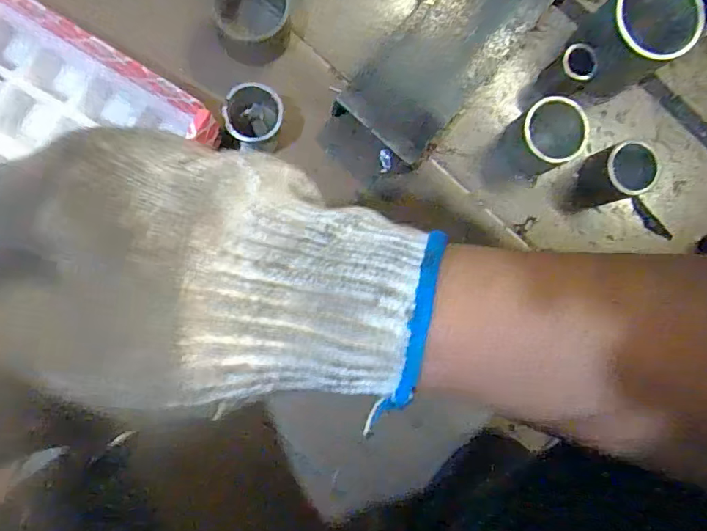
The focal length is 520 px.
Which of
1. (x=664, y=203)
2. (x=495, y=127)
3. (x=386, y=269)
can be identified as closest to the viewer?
(x=386, y=269)

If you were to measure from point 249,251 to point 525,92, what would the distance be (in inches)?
22.45

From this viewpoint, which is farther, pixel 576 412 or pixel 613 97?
pixel 613 97

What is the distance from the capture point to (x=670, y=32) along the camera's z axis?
0.536m

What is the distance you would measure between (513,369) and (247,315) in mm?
71

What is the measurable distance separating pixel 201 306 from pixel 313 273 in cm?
2.8

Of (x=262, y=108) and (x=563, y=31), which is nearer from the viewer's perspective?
(x=262, y=108)

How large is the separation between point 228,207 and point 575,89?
56.9 centimetres

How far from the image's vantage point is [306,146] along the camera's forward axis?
555 millimetres

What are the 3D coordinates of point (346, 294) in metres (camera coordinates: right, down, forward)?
(-0.002, 0.007, 0.125)

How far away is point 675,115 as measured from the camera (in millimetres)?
649

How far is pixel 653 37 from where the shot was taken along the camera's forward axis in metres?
0.541

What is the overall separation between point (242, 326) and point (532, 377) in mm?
76

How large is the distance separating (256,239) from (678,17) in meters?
0.586

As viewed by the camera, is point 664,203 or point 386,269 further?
point 664,203

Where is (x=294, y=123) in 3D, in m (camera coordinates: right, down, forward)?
(-0.064, -0.151, 0.553)

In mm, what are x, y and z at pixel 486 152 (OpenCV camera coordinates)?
(151, -129, 598)

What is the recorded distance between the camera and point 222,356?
122 mm

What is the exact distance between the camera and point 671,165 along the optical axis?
0.642 meters

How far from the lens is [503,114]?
600 mm

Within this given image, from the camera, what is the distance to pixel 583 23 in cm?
60.0

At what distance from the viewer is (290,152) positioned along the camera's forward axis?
55.1cm

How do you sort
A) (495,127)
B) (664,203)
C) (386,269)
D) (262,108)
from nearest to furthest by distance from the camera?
(386,269) → (262,108) → (495,127) → (664,203)
